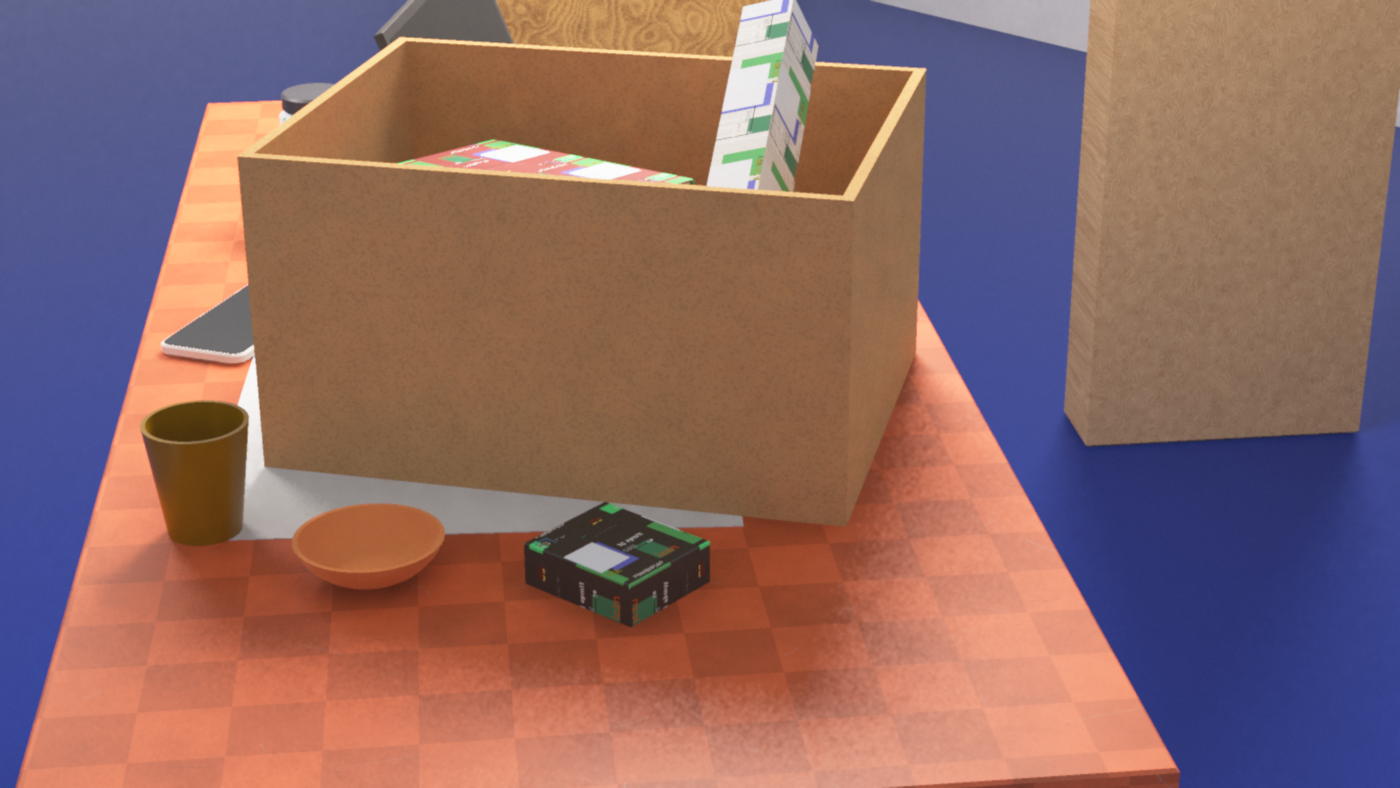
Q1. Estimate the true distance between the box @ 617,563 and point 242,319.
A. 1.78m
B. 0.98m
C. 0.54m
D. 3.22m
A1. C.

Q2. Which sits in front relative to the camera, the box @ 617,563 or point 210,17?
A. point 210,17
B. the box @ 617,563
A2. B.

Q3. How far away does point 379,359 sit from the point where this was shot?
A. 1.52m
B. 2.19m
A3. A.

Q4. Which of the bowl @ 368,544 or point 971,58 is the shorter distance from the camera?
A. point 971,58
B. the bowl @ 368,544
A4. B.

